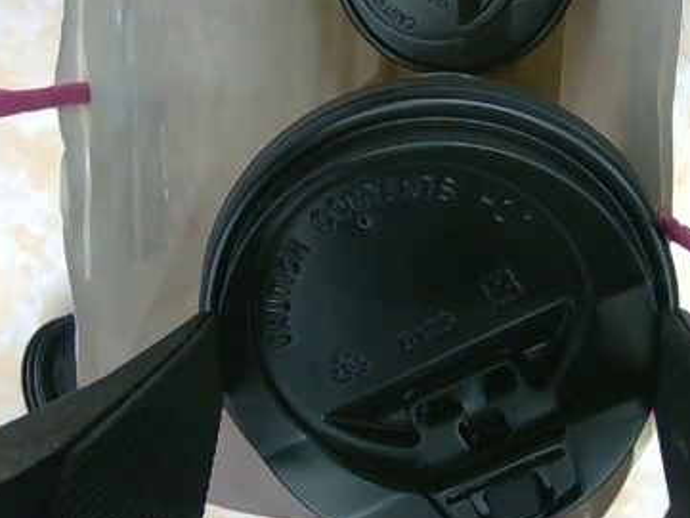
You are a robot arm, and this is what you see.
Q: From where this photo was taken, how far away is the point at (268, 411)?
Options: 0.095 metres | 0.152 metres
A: 0.152 metres
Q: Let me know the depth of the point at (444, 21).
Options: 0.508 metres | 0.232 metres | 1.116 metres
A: 0.232 metres
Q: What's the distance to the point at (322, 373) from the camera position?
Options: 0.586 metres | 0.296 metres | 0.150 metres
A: 0.150 metres
